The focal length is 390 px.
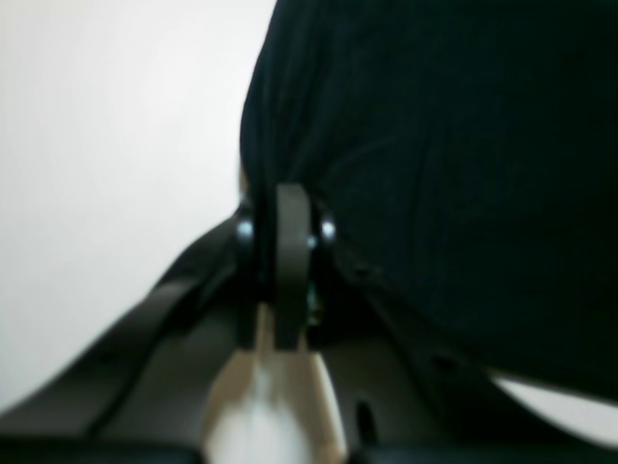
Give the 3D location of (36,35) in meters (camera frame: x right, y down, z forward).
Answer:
(-0.120, -0.087, 0.161)

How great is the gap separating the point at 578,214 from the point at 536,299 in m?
0.040

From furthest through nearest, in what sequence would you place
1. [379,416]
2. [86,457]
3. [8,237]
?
[8,237]
[379,416]
[86,457]

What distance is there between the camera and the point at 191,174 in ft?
0.483

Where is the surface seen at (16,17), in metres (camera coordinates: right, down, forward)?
(-0.132, -0.097, 0.163)

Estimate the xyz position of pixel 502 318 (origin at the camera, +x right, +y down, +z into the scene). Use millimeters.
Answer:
(74, 33, 156)

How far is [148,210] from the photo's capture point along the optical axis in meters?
0.143

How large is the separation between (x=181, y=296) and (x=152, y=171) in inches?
3.50

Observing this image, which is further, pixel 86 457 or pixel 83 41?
pixel 83 41

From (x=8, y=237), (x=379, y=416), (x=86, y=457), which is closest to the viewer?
(x=86, y=457)

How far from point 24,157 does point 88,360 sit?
5.10 inches

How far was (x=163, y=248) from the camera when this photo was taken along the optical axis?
139 millimetres

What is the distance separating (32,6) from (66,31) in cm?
2.4

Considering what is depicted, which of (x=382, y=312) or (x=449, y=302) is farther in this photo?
(x=449, y=302)

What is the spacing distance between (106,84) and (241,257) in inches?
4.54

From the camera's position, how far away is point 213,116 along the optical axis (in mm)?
153

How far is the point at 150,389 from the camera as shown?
59 millimetres

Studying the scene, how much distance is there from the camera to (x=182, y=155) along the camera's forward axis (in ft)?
0.489

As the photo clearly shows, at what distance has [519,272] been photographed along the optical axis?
0.160 meters

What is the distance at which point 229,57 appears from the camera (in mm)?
160

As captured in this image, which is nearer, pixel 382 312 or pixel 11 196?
pixel 382 312

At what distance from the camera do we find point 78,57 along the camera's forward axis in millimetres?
158

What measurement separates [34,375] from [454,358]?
136 millimetres
